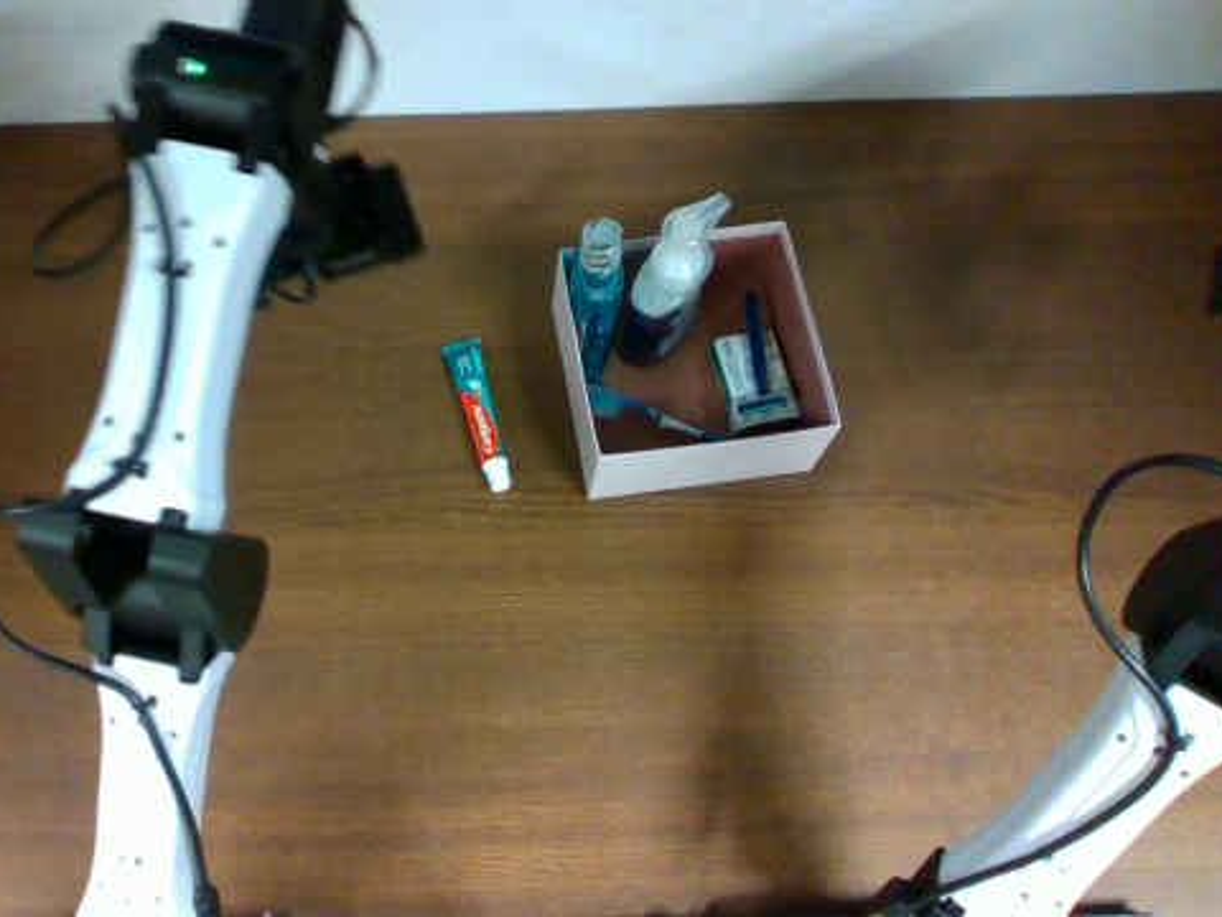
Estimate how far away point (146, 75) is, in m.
0.546
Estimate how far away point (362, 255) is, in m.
0.722
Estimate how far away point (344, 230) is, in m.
0.720
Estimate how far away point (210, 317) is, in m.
0.540
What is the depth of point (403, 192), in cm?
74.4
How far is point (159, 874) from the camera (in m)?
0.647
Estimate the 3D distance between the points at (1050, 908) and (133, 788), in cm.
51.3
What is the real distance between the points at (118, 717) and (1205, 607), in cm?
54.5
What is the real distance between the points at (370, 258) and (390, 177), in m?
0.064
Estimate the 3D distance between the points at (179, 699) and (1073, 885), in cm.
49.8
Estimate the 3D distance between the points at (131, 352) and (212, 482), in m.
0.073
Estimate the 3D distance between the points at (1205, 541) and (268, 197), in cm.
48.8
